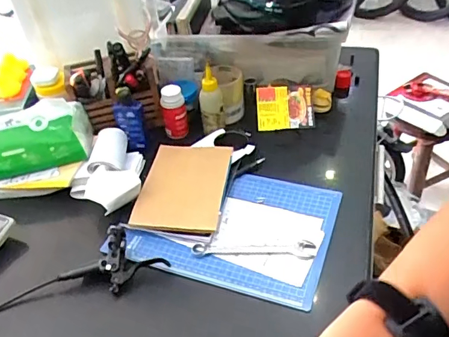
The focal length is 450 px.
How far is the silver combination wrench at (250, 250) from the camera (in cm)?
64.7
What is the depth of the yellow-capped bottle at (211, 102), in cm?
82.1
